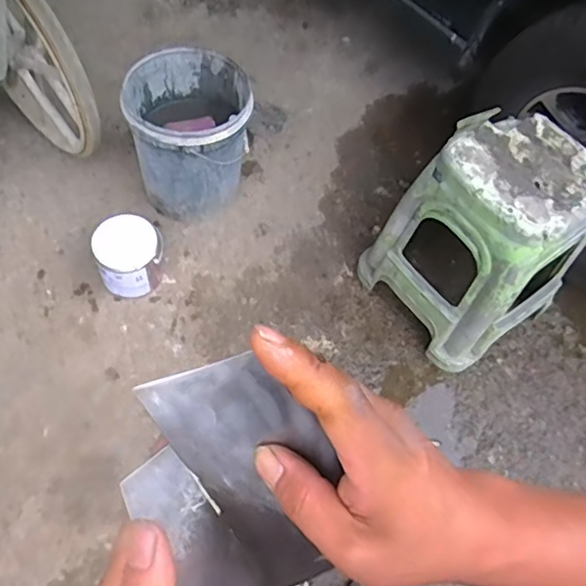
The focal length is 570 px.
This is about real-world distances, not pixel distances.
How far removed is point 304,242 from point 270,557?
1.41 metres

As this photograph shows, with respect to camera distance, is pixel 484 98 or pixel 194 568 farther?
pixel 484 98

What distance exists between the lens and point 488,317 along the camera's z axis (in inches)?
52.81

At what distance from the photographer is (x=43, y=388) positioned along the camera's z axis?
1.40 m

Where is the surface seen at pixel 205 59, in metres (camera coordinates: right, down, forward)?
(-0.231, -0.618, 1.483)

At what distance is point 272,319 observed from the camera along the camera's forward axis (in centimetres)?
151.7

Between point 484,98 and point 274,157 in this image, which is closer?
point 484,98

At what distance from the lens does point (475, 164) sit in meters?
1.18

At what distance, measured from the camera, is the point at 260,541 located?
30.6cm

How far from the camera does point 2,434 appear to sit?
1.34m

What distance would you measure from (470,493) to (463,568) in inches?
1.27

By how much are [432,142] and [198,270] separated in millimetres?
916

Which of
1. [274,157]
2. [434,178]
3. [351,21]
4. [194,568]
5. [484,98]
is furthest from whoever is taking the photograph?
[351,21]

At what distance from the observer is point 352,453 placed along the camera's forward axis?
24.0 cm

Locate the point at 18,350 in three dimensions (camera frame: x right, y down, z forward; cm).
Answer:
(-69.3, 14.4, 143.5)

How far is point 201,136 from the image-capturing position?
1.33m

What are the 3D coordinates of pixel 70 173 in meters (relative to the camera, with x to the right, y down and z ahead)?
(-0.660, -0.355, 1.664)

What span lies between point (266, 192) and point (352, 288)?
0.41 m

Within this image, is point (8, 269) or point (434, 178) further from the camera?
point (8, 269)

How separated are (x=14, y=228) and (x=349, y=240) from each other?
3.133 ft

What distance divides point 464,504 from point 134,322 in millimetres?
1321

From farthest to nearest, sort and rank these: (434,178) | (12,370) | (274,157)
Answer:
(274,157), (12,370), (434,178)

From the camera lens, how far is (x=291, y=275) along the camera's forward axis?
1.61m
